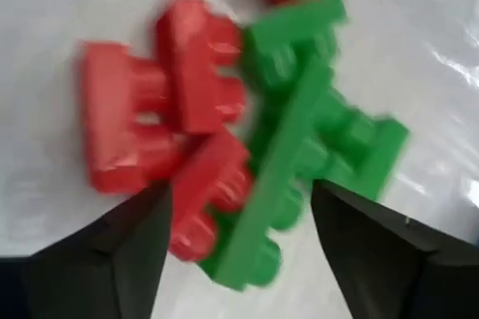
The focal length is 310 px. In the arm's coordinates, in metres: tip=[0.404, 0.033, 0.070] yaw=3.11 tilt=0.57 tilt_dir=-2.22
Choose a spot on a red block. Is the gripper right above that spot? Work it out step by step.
Red block: at (212, 180)
Going straight down, the gripper lands at: (208, 191)
Error right in the picture ≈ 0.002 m
Error up in the picture ≈ 0.005 m
Picture right, in the arm's axes = (cos(yaw), sin(yaw)) = (cos(3.11), sin(3.11)) = (-1.000, 0.032)
Picture up, in the arm's axes = (-sin(yaw), cos(yaw)) = (-0.032, -1.000)
Move = error right · picture right + error up · picture up = 0.002 · (-1.000, 0.032) + 0.005 · (-0.032, -1.000) = (-0.002, -0.005) m
Target = tip + move = (0.404, 0.033) + (-0.002, -0.005) = (0.402, 0.028) m
Length of the move = √((-0.002)² + (-0.005)²) = 0.005 m
Lined up (within 0.02 m)? 0.005 < 0.02, so yes
